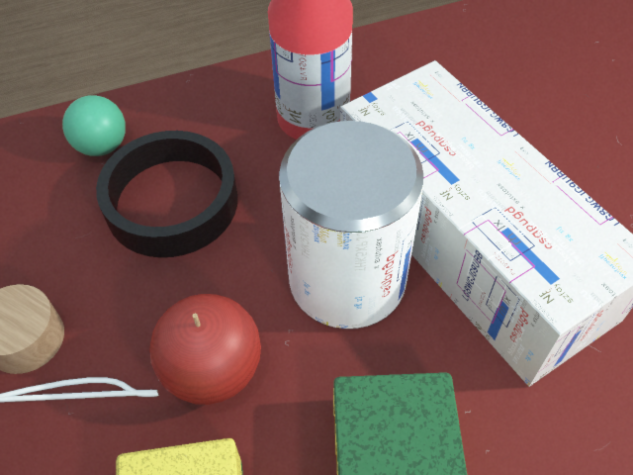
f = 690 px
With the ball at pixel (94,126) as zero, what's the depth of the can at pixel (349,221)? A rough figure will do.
-141 mm
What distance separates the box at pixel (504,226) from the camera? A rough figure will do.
381 mm
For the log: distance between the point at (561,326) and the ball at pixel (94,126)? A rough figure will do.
326 mm
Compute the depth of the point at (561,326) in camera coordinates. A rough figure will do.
346 mm
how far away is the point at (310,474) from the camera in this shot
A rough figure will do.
372 mm
